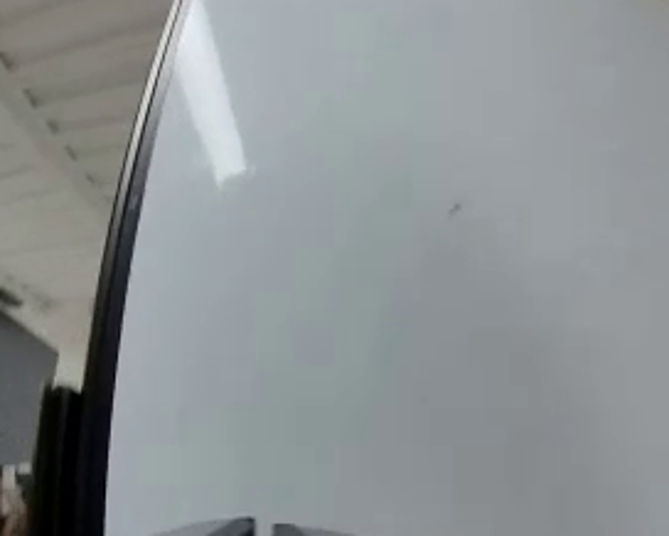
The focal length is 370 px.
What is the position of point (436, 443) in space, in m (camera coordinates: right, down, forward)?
(0.051, 0.081, 0.165)

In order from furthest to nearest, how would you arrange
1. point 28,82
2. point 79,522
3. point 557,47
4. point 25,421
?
point 28,82, point 25,421, point 557,47, point 79,522

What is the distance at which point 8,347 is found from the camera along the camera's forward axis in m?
1.154

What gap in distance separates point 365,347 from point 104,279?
15.8cm

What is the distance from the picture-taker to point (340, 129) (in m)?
0.253

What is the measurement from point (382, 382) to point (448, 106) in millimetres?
203

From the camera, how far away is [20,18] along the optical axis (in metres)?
1.267

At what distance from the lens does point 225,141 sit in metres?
0.247

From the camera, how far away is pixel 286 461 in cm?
15.8

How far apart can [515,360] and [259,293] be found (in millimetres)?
138

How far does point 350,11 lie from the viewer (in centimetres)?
33.4

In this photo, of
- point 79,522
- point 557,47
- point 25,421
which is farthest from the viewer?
point 25,421

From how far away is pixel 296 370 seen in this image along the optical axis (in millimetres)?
178

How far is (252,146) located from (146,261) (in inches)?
4.14

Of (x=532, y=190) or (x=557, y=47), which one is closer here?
(x=532, y=190)

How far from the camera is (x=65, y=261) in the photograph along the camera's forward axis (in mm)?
2860

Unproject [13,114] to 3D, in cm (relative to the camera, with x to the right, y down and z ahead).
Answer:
(-177.1, -97.2, 161.0)

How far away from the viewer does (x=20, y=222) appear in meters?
2.334

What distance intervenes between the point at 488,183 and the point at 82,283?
3.909m

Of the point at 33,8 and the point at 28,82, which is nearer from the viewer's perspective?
the point at 33,8

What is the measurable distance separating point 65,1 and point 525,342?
7.071 ft

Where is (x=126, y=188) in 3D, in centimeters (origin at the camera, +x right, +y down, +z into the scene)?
(-13.9, -5.9, 22.9)

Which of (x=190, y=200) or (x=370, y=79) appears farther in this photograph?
(x=370, y=79)
